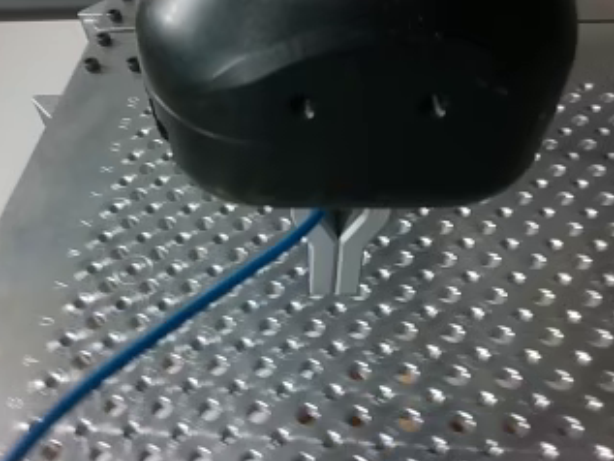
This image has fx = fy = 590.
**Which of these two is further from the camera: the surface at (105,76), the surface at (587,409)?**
Of the two, the surface at (105,76) and the surface at (587,409), the farther is the surface at (105,76).

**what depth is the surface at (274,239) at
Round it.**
The surface at (274,239) lies at roughly 29 centimetres from the camera.

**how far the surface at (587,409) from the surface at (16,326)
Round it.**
The direct distance between the surface at (587,409) and the surface at (16,326) works out to 25 centimetres.

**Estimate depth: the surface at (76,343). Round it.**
The camera is separated from the surface at (76,343) by 26 centimetres.

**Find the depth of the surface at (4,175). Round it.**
The camera's distance to the surface at (4,175) comes out to 34 centimetres.

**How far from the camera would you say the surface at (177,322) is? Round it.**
Along the camera's viewing axis, the surface at (177,322) is 26 centimetres out.

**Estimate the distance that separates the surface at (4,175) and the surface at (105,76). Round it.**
The 3D distance between the surface at (4,175) and the surface at (105,76) comes to 9 centimetres.

